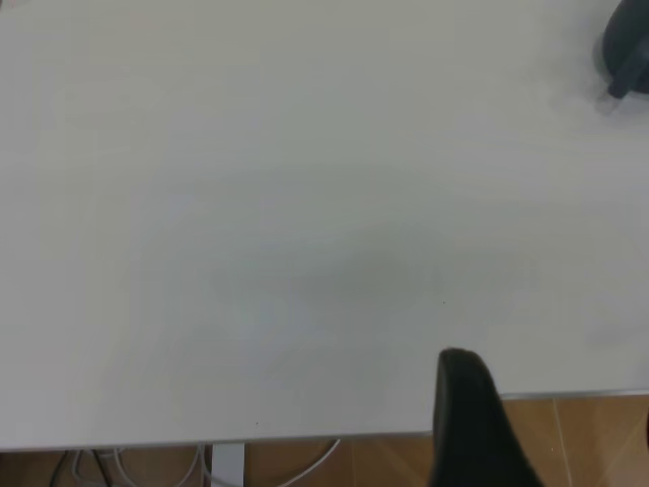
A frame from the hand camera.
### Which sits in front relative to the camera, the spot at (x=564, y=455) or the spot at (x=258, y=250)?
The spot at (x=258, y=250), I think.

### How far from the camera would you say the spot at (x=587, y=233) is in meters?
The spot at (x=587, y=233) sits about 0.505 meters away.

### I need the actual distance from the spot at (x=564, y=455) to the spot at (x=366, y=235), not the on-screen one. Measure in meters.
About 0.945 meters apart.

### As seen in the photo, which lies farther from the camera: the spot at (x=163, y=131) or the spot at (x=236, y=416)?
The spot at (x=163, y=131) is more distant.

### What distance separates the spot at (x=292, y=199) from the camera in meters?
Maybe 0.520 meters.

### Is the spot at (x=366, y=235) more distant from the camera than 0.67 meters?
no

### Estimate the distance that separates the spot at (x=258, y=250) and the spot at (x=292, y=199). Measure in meters.
Looks like 0.054 meters.

